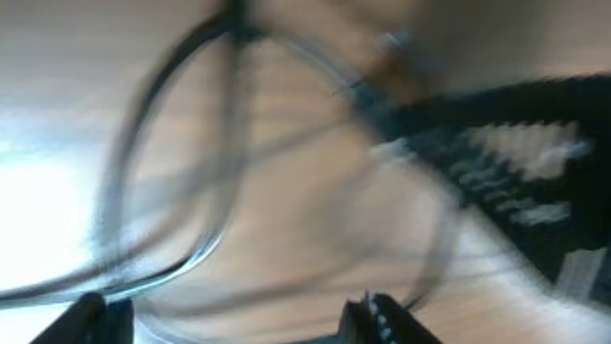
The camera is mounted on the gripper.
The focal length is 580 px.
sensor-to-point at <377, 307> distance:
8.9 cm
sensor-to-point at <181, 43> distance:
18.6 cm
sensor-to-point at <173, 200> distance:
20.3 cm
